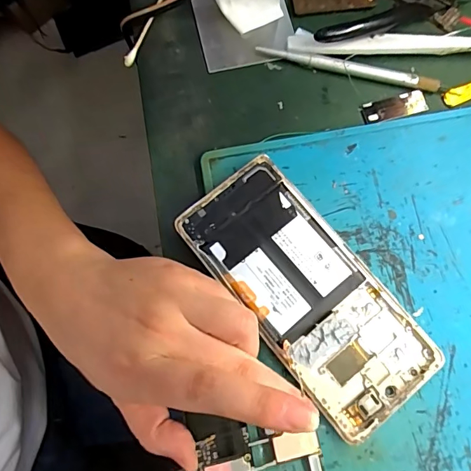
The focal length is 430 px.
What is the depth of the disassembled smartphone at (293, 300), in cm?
25.5
